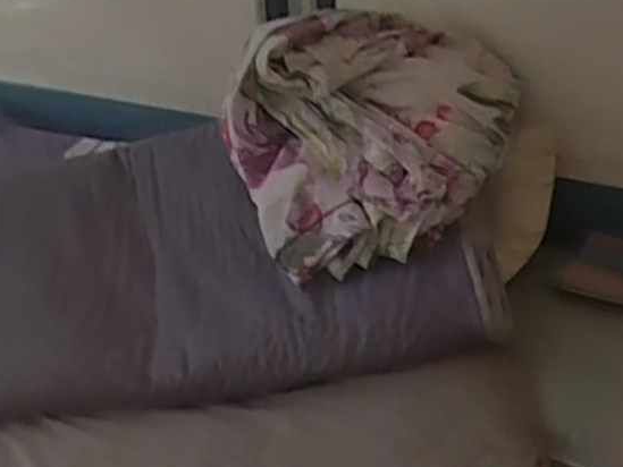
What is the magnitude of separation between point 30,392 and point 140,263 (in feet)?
0.850

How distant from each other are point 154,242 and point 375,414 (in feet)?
1.599

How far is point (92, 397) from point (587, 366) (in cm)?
72.1

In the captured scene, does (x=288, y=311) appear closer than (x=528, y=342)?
No

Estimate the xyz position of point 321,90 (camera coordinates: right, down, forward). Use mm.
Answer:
(15, -208, 1213)

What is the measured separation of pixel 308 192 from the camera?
3.982 feet

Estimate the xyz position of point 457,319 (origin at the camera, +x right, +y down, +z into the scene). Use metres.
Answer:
(0.206, 0.121, 1.156)

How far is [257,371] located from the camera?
1.194 m

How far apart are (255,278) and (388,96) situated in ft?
1.136

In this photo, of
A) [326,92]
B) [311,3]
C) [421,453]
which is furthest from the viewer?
[311,3]

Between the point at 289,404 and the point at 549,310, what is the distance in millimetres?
391

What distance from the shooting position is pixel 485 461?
3.562 feet

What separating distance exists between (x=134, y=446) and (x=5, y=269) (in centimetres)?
35.7

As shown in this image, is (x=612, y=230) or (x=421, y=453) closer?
(x=421, y=453)

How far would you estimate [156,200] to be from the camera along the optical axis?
1398 millimetres

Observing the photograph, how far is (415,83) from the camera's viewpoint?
121.4cm

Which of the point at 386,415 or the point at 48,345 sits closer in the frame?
the point at 386,415

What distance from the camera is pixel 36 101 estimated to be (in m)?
1.892

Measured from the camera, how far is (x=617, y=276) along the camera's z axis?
3.935ft

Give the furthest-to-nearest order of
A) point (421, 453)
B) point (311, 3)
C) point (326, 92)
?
point (311, 3) → point (326, 92) → point (421, 453)

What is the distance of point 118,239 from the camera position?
1.369m

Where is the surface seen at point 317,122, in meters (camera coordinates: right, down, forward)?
(0.009, -0.163, 1.232)

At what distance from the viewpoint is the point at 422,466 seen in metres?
1.089
